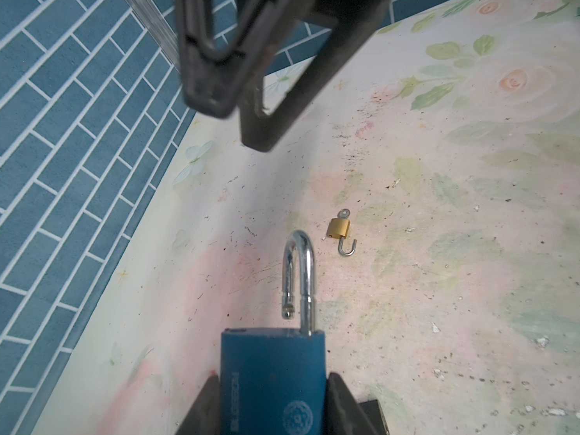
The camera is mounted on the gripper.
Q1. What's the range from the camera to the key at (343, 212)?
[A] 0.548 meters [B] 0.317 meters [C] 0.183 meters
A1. B

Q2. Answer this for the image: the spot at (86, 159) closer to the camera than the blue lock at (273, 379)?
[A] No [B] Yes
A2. A

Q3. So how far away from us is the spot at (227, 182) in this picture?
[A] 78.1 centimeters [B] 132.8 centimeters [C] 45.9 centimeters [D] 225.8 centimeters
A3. C

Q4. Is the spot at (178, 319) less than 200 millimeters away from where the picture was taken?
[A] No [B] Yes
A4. A

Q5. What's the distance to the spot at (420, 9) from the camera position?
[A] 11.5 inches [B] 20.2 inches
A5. B

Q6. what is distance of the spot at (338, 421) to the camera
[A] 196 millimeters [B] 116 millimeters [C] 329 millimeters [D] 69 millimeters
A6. D

